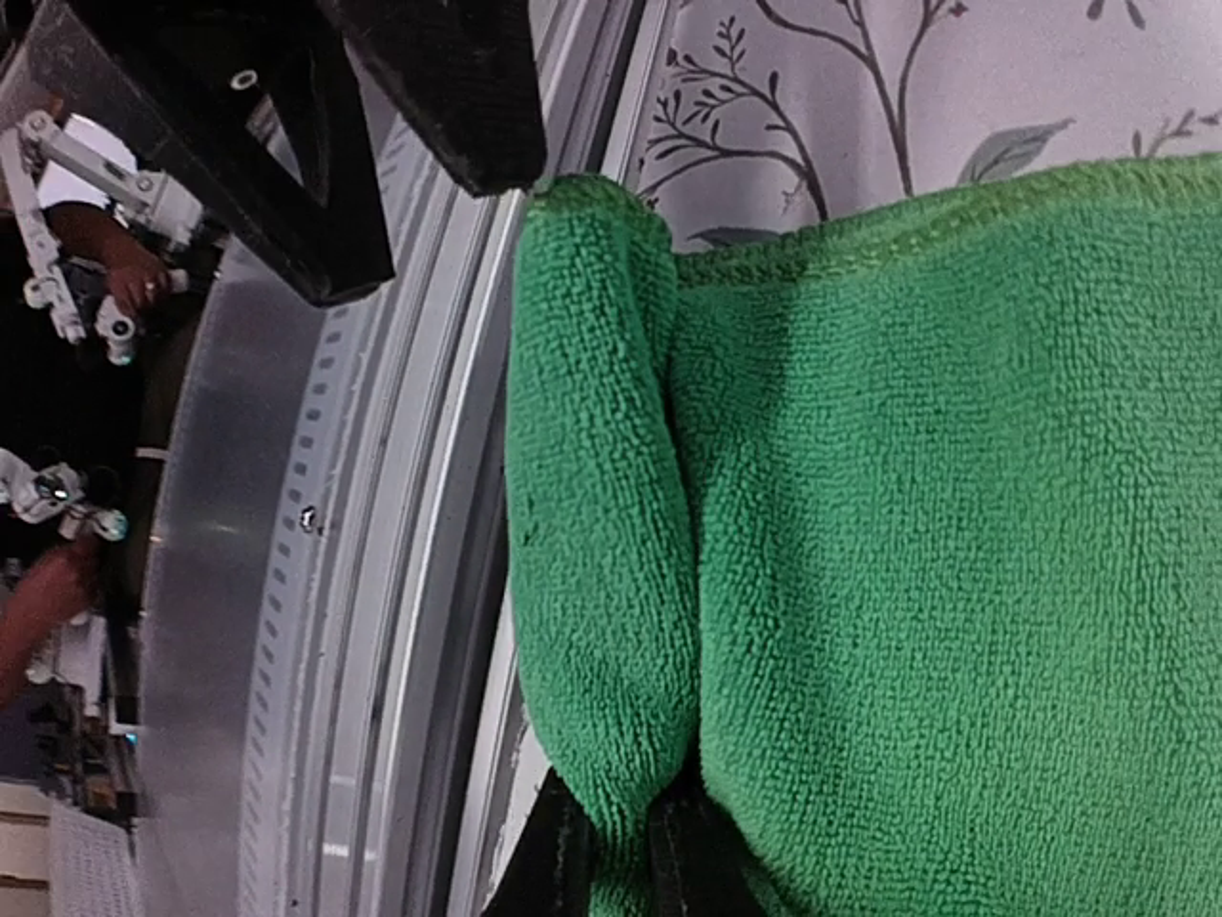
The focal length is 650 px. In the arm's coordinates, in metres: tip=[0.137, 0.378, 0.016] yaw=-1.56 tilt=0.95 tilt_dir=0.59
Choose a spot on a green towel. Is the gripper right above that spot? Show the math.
Green towel: at (867, 482)
Going straight down, the gripper lands at: (622, 787)
Gap right in the picture ≈ 0.042 m
Gap up in the picture ≈ 0.042 m
Picture right, in the arm's axes = (cos(yaw), sin(yaw)) = (cos(-1.56), sin(-1.56)) = (0.011, -1.000)
Picture up, in the arm's axes = (-sin(yaw), cos(yaw)) = (1.000, 0.011)
Move = gap right × picture right + gap up × picture up = 0.042 × (0.011, -1.000) + 0.042 × (1.000, 0.011) = (0.042, -0.042) m
Target = tip + move = (0.137, 0.378) + (0.042, -0.042) = (0.179, 0.336) m
Length of the move = √(0.042² + (-0.042)²) = 0.059 m
Lined up (within 0.02 m)? 0.059 ≥ 0.02, so no
